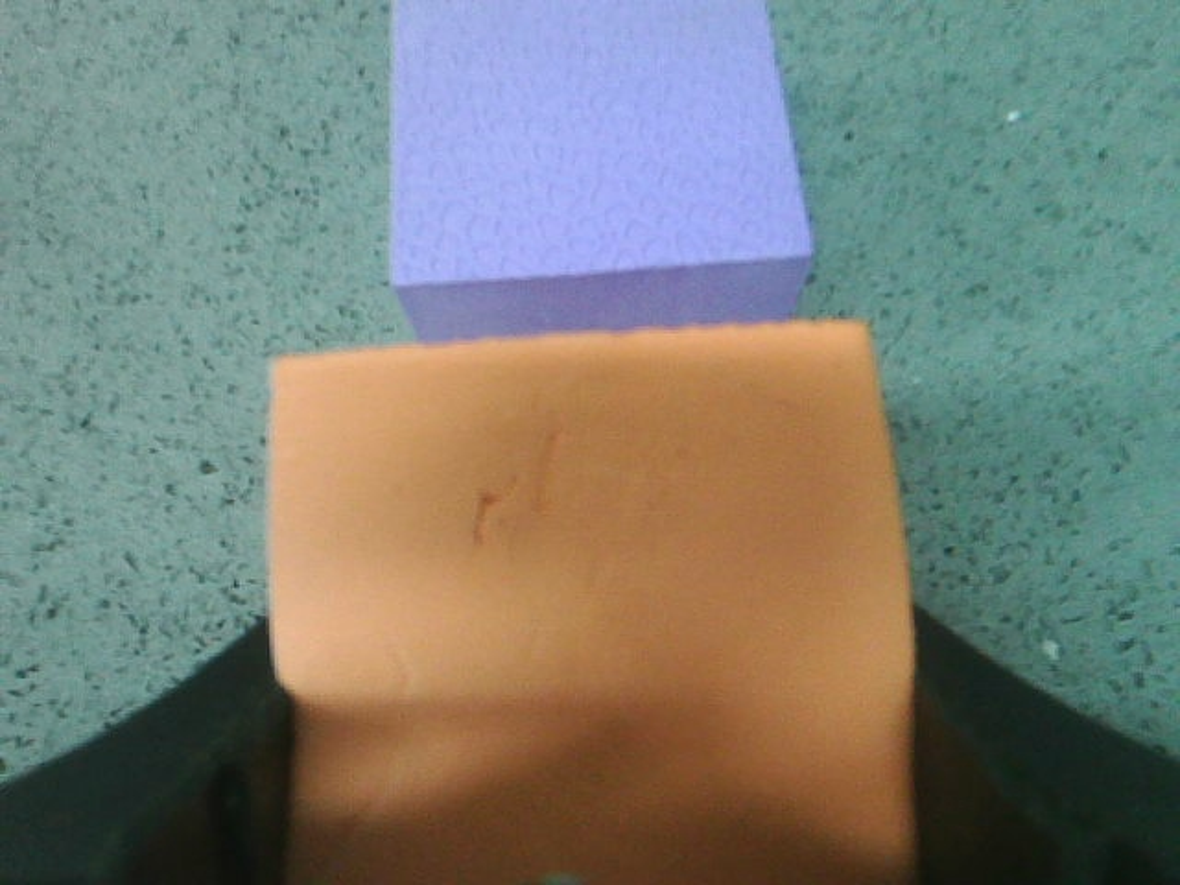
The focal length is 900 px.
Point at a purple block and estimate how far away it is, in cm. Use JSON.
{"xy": [596, 176], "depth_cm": 13.3}
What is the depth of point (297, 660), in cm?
8.3
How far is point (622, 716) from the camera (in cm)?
8.2
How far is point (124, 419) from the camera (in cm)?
18.5
